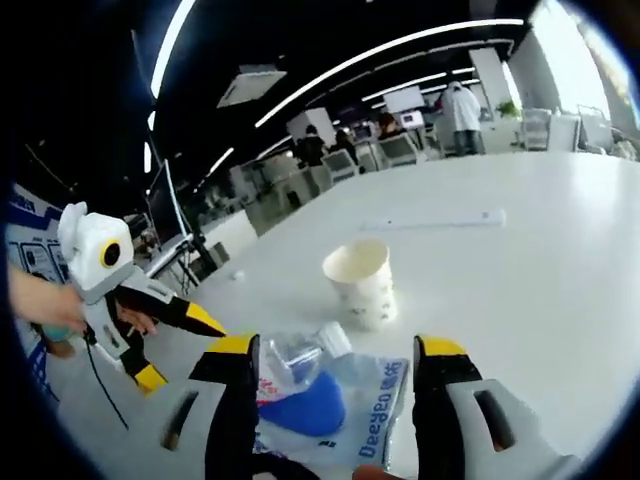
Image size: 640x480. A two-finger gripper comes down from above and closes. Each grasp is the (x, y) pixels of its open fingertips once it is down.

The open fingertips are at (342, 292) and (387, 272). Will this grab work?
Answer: No

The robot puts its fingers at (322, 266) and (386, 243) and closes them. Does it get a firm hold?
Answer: No

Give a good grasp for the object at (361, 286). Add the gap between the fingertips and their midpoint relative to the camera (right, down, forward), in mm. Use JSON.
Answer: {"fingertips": [[326, 297], [403, 266]], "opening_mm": 88, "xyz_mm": [34, 40, 216]}

